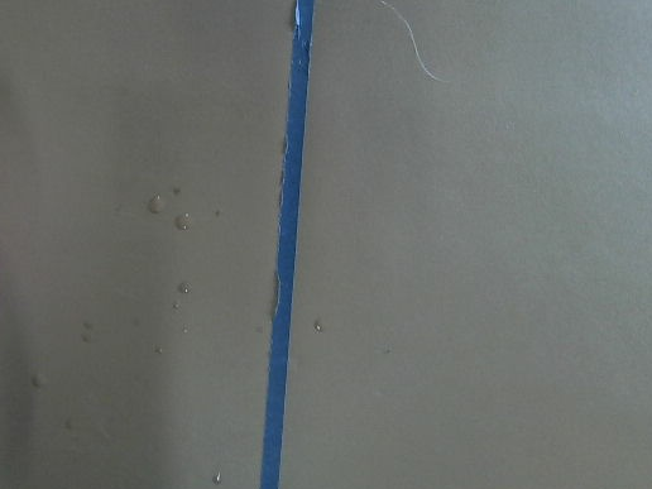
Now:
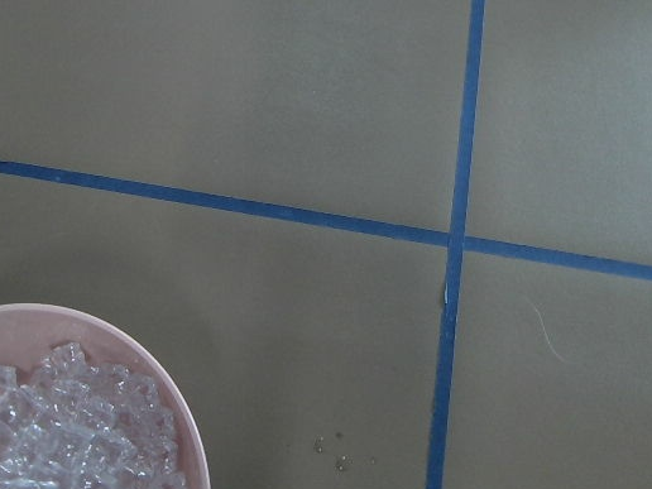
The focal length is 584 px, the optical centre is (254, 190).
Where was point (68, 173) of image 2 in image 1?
out of view
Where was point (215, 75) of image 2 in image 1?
out of view
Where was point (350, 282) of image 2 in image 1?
[178, 9]
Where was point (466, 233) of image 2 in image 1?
out of view
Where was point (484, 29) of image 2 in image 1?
out of view
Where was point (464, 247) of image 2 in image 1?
out of view
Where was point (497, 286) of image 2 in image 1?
out of view
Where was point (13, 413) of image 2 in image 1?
out of view
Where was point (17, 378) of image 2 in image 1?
out of view
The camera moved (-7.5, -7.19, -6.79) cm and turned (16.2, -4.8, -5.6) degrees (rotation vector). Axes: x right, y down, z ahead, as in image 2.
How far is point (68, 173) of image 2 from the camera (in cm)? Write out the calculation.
Match in image 1: out of view, so can't triangulate
Depth by eye ≈ 43.3 cm
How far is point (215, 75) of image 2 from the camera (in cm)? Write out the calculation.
Match in image 1: out of view, so can't triangulate
Depth by eye ≈ 45.1 cm
